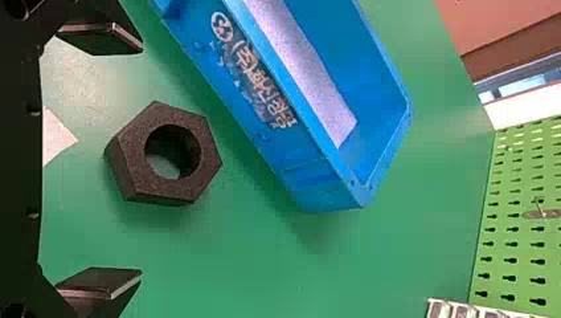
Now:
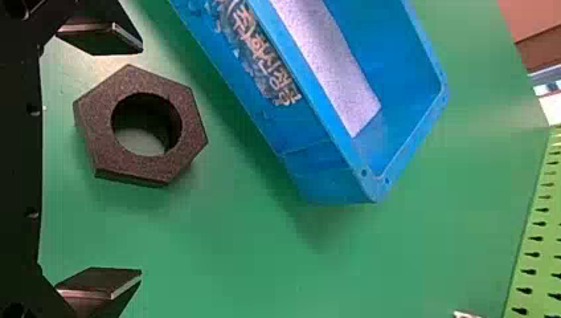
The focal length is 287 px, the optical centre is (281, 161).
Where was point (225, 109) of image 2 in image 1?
[227, 132]
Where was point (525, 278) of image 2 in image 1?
[484, 265]
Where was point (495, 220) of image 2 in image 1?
[457, 216]
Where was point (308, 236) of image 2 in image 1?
[304, 241]
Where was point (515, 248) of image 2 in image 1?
[474, 239]
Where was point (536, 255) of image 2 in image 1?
[491, 244]
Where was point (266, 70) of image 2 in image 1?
[265, 99]
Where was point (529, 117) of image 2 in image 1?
[477, 123]
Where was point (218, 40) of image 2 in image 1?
[221, 72]
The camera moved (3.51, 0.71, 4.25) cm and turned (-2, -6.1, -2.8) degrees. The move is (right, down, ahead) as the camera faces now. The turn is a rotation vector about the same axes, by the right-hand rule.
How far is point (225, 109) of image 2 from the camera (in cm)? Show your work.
Same point in image 1: (227, 132)
Lens distortion: small
Without the rotation = (227, 132) rotated by (2, 6.1, 2.8) degrees = (260, 120)
Parallax in x = 260 - 225 = 35 px
Pixels from centre = 260 - 281 = -21 px
Depth = (focal length × move right - pixels from centre × move ahead) / parallax = (287 × 3.51 - (-21) × 4.25) / 35 = (1007.37 - (-89.25)) / 35 = 1096.62 / 35 = 31.3 cm
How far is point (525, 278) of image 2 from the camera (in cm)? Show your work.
Same point in image 1: (484, 265)
Lens distortion: small
Without the rotation = (484, 265) rotated by (2, 6.1, 2.8) degrees = (525, 273)
Parallax in y = 273 - 278 = -5 px, too small to triangulate
Depth by eye ≈ 60.9 cm
